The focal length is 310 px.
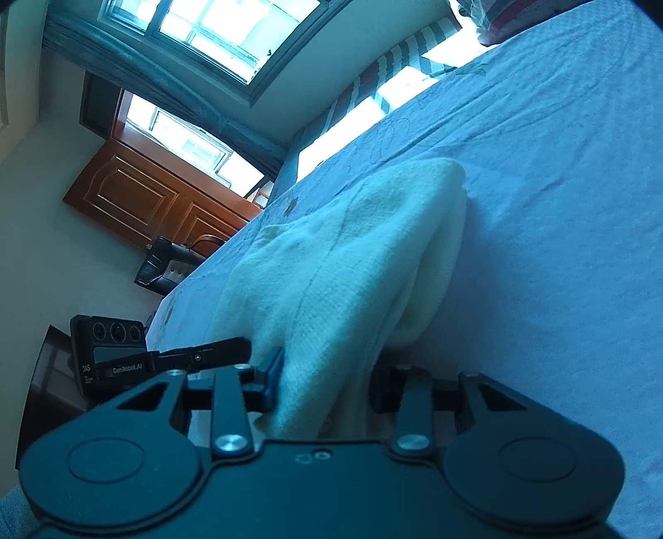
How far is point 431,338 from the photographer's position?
150 mm

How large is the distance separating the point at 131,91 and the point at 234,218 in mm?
1473

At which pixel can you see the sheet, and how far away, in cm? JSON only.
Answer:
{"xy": [559, 207], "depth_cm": 11.6}

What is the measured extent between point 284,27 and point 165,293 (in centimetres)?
198.4

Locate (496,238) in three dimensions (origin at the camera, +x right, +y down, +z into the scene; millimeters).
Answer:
(90, -23, 143)

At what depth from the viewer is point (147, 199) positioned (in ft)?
7.27

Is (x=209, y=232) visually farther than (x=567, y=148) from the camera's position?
Yes

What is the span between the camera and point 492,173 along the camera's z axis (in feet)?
0.53

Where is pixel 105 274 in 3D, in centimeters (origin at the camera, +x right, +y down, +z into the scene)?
(-174.7, -5.7, 201.1)

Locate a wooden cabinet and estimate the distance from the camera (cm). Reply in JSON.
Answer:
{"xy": [157, 199], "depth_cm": 227.5}

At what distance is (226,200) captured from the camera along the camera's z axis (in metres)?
2.66

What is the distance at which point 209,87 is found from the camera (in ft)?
5.28

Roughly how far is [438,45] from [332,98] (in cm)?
81.4

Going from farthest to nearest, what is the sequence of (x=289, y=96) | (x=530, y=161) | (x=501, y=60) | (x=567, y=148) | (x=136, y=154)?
1. (x=136, y=154)
2. (x=289, y=96)
3. (x=501, y=60)
4. (x=530, y=161)
5. (x=567, y=148)

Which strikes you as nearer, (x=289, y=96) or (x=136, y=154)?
(x=289, y=96)

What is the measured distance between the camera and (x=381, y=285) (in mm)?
104

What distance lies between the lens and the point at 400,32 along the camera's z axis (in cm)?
115.3

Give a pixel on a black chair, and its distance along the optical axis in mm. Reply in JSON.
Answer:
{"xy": [170, 265], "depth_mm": 2134}

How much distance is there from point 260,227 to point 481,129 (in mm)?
387

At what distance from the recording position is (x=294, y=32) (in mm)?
1290
